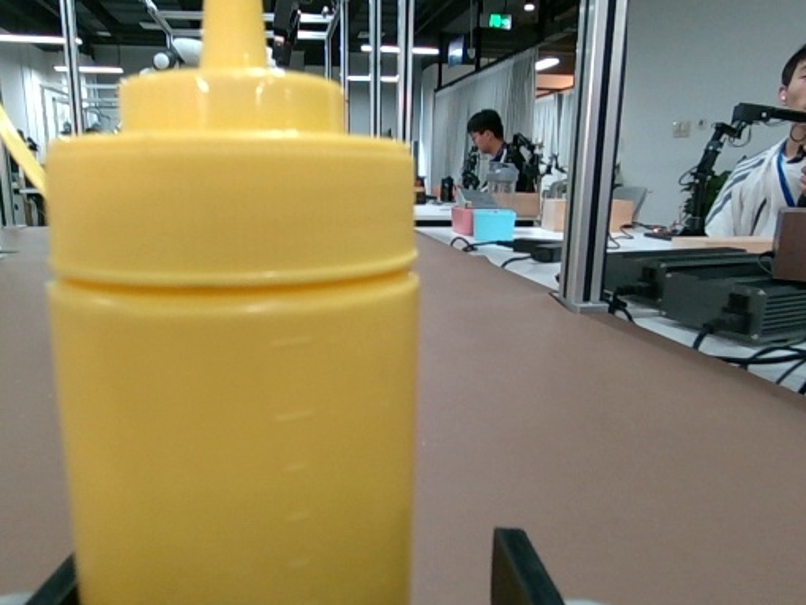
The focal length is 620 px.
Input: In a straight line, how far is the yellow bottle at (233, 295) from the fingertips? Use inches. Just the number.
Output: 3.9
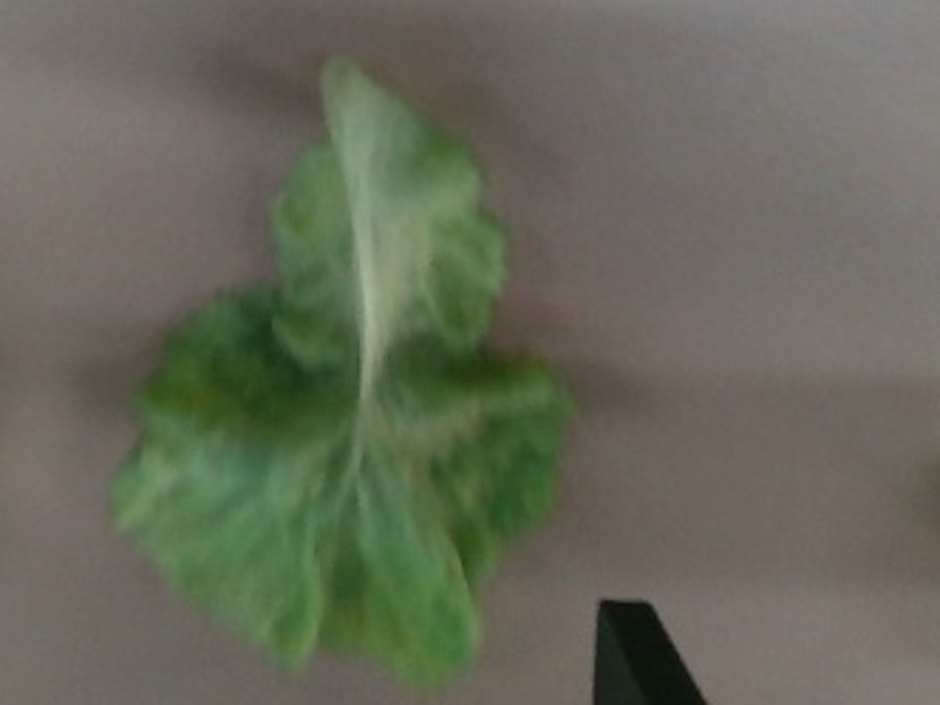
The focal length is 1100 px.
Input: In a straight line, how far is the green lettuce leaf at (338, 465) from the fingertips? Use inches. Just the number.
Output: 4.8
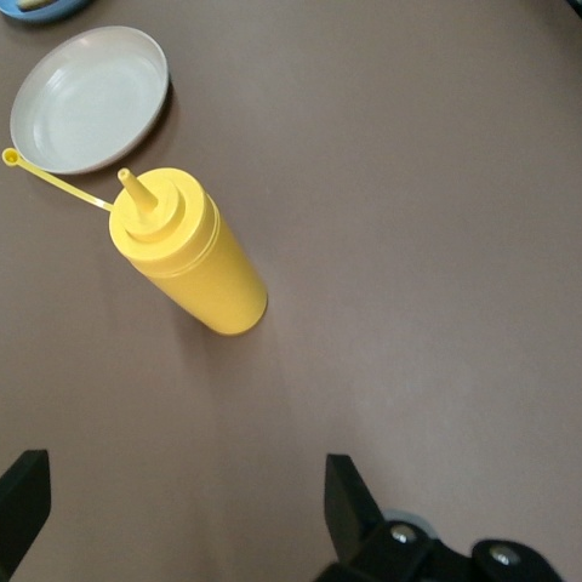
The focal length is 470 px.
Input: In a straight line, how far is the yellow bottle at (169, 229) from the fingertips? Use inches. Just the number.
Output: 5.4
